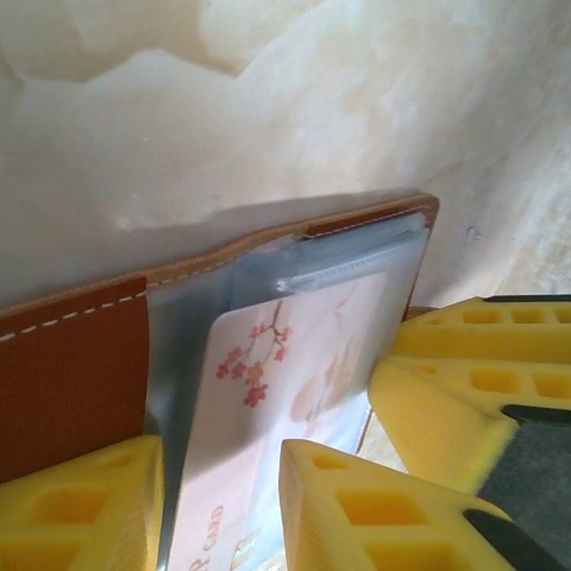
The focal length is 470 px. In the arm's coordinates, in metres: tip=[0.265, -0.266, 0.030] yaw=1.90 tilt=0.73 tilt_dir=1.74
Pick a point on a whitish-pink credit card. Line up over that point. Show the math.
Whitish-pink credit card: pixel (287, 358)
Where the gripper would land: (219, 456)
Error right in the picture: about 0.018 m
Error up in the picture: about 0.016 m
Picture right, in the arm's axes = (cos(yaw), sin(yaw)) = (cos(1.90), sin(1.90)) = (-0.323, 0.946)
Picture up, in the arm's axes = (-sin(yaw), cos(yaw)) = (-0.946, -0.323)
Move = error right * picture right + error up * picture up = 0.018 * (-0.323, 0.946) + 0.016 * (-0.946, -0.323) = (-0.021, 0.012) m
Goal = tip + move = (0.265, -0.266) + (-0.021, 0.012) = (0.244, -0.254) m
Length of the move = sqrt((-0.021)^2 + 0.012^2) = 0.024 m
Lined up already (within 0.02 m)? 0.024 >= 0.02, so no
